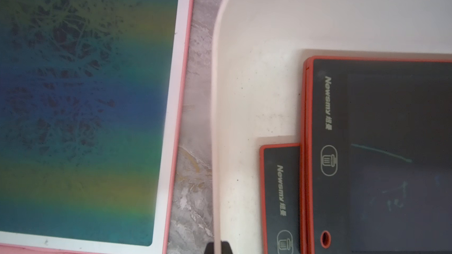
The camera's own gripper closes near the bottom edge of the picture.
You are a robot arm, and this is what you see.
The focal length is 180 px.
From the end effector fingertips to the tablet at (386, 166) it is 13.7 centimeters.
